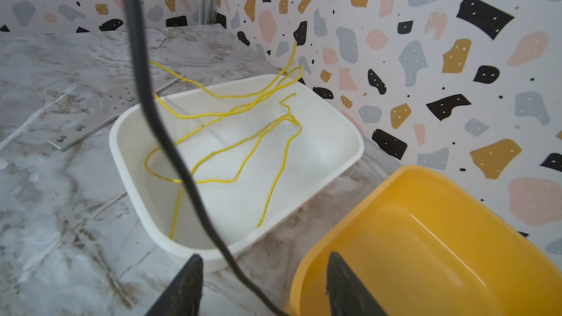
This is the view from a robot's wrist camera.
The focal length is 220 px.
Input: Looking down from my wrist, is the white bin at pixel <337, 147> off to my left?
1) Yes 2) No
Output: 2
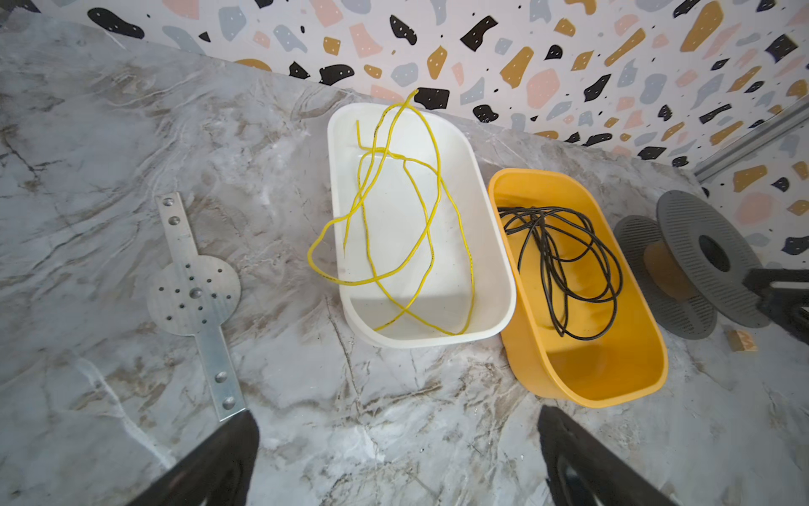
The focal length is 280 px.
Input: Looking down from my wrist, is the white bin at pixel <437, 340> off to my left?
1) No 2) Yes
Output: 1
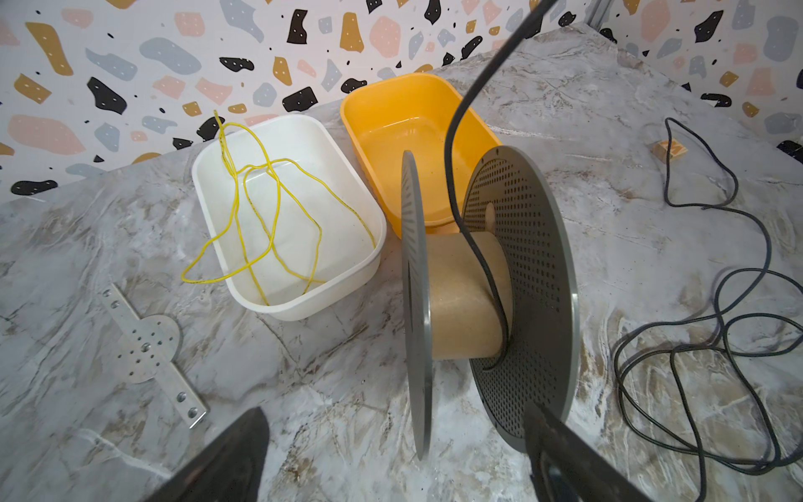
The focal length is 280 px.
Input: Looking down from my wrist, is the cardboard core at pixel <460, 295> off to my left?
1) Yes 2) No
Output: 2
